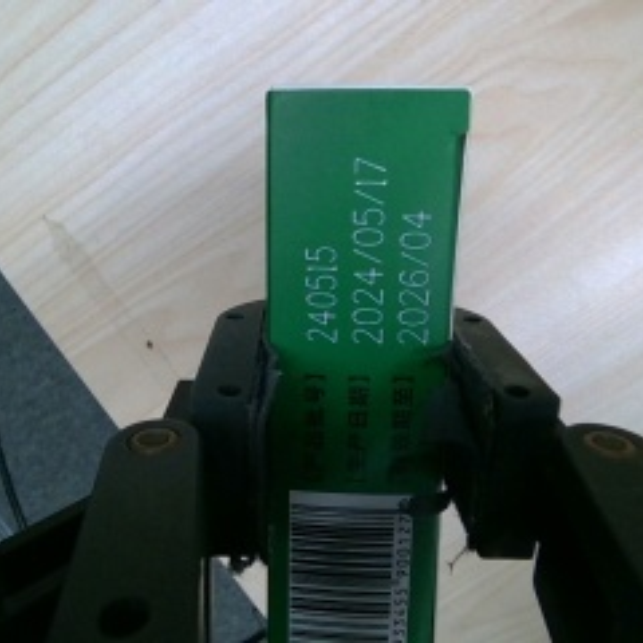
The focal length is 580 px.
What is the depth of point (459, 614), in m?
0.256
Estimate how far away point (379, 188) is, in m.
0.086
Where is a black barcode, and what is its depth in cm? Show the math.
Position in the image: (349, 529)
Endpoints: (290, 566), (408, 566)
Apparent size = 408 - 290 = 118 px
Physical size ≈ 1.9 cm
Depth = focal length * physical size / apparent size = 580 * 1.9 / 118 = 9.3 cm
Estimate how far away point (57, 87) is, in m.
0.231
